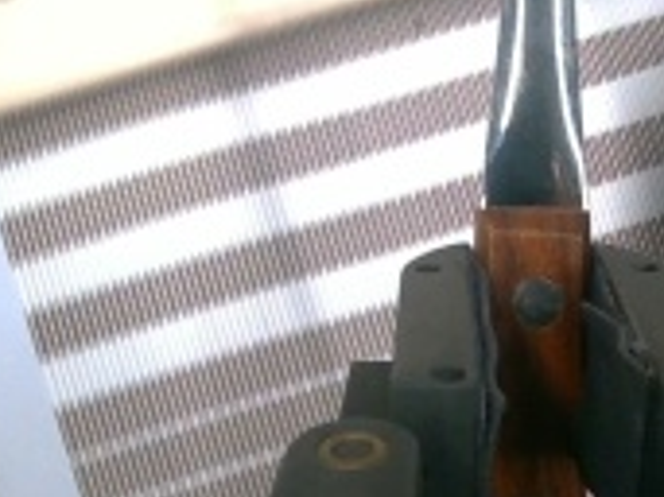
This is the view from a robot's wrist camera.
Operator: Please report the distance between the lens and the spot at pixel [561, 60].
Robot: 92 millimeters
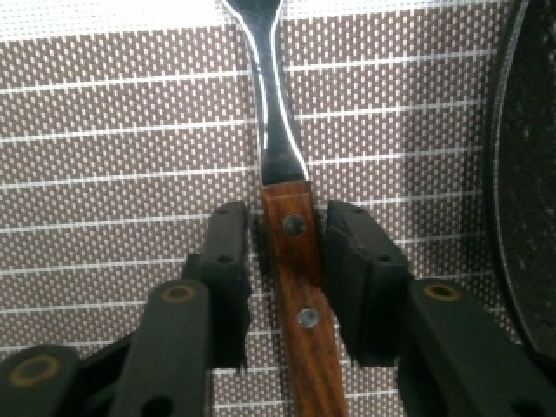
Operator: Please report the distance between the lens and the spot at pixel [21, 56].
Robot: 94 millimeters
